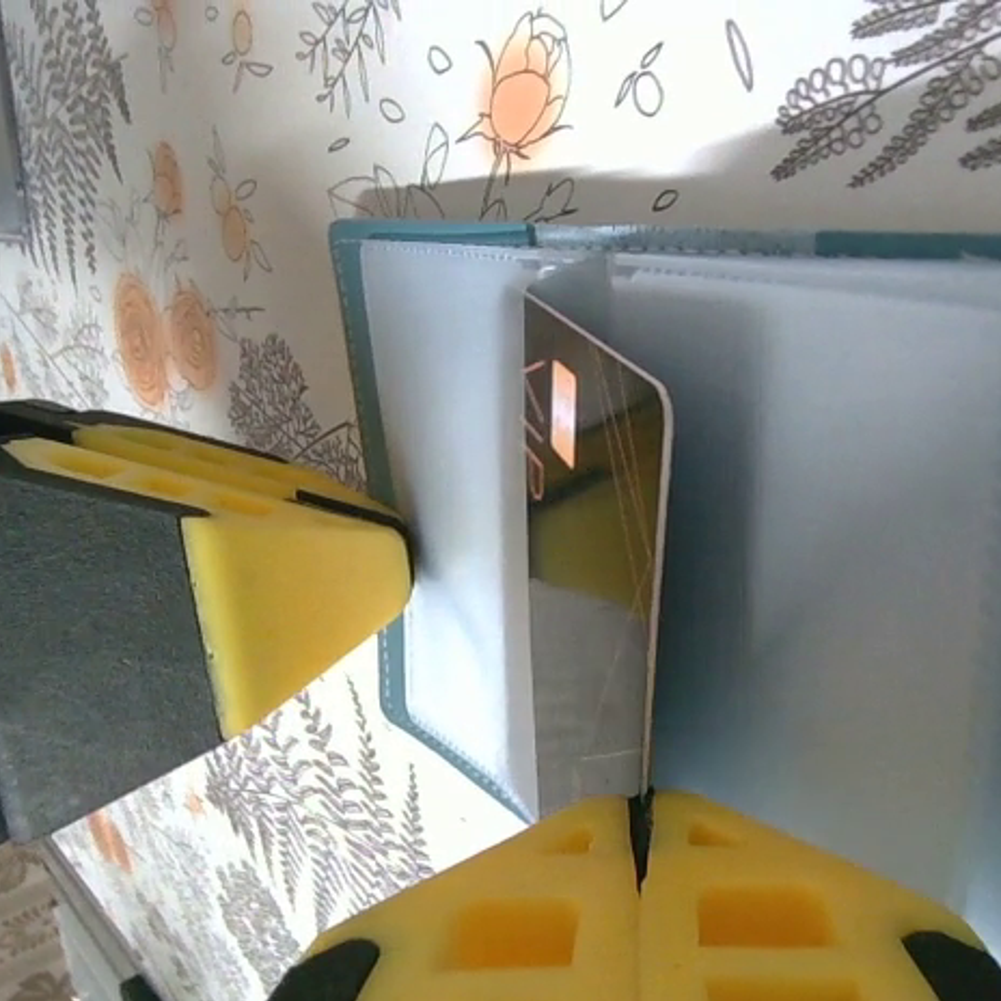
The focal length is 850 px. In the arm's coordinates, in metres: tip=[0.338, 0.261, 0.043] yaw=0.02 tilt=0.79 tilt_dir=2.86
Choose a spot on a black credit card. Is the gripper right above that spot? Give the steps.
Black credit card: at (587, 518)
Going straight down, the gripper lands at: (777, 749)
Gap right in the image ≈ -0.020 m
Gap up in the image ≈ 0.031 m
Image right, in the arm's axes = (cos(yaw), sin(yaw)) = (cos(0.02), sin(0.02)) = (1.000, 0.020)
Image up, in the arm's axes = (-sin(yaw), cos(yaw)) = (-0.020, 1.000)
Move = gap right · image right + gap up · image up = -0.020 · (1.000, 0.020) + 0.031 · (-0.020, 1.000) = (-0.021, 0.031) m
Target = tip + move = (0.338, 0.261) + (-0.021, 0.031) = (0.317, 0.292) m
Length of the move = √((-0.021)² + 0.031²) = 0.037 m
Lined up (within 0.02 m)? 0.037 ≥ 0.02, so no
